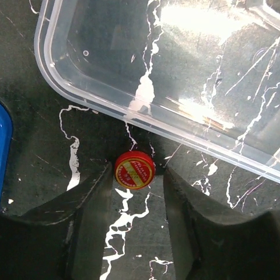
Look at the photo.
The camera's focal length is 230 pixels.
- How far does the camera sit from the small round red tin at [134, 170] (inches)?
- Approximately 5.5 in.
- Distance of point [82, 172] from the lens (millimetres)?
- Approximately 151 mm.
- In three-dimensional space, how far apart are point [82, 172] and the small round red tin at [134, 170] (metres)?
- Approximately 0.036 m.
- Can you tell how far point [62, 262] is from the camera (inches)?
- Approximately 2.5 in.
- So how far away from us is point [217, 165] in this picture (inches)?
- Approximately 6.0 in.
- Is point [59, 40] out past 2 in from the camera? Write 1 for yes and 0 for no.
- 1
